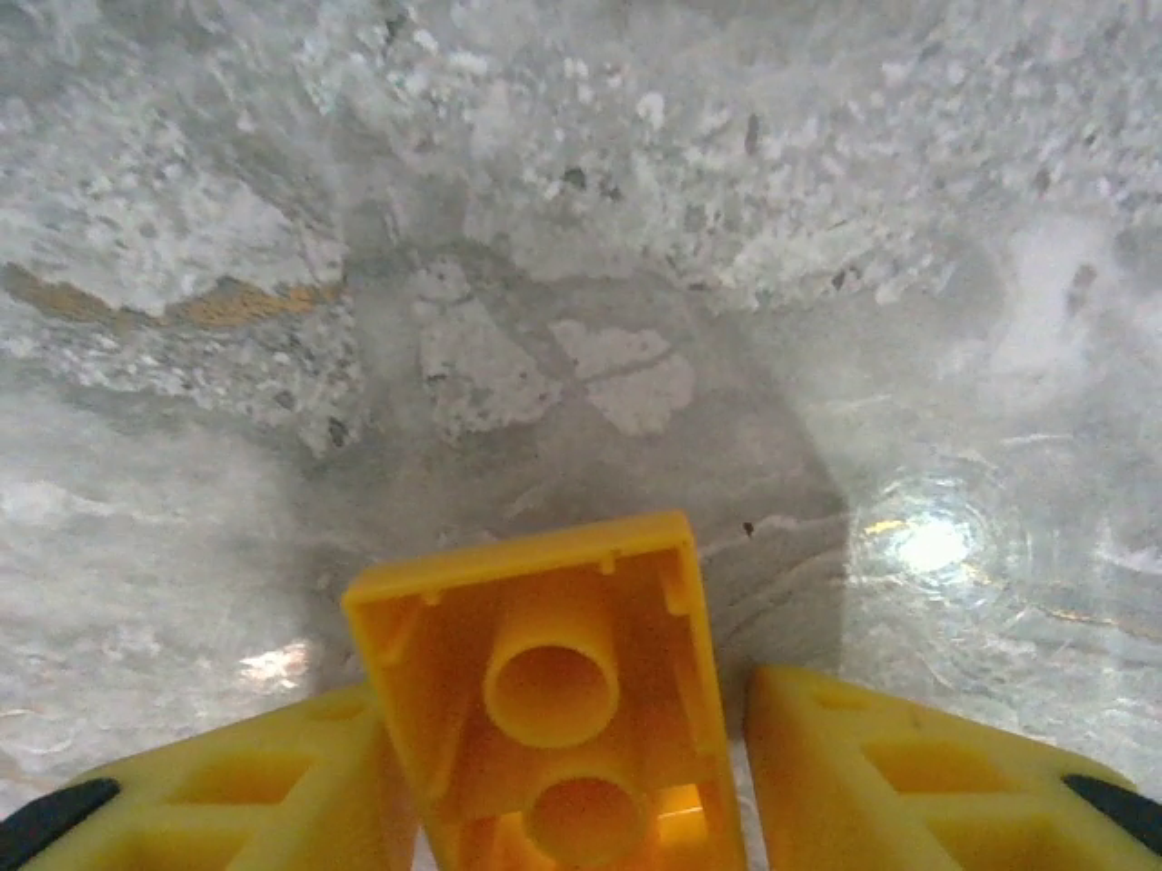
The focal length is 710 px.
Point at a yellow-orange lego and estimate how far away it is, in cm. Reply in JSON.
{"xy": [541, 666], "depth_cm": 7.4}
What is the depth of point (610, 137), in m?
0.072
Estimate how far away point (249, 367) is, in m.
0.079
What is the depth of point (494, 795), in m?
0.076
